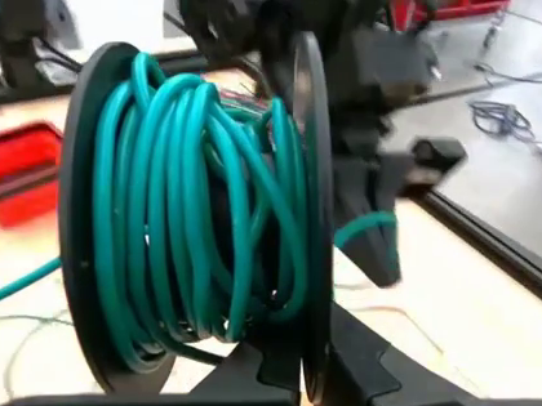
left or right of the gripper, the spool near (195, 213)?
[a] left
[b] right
[a] left
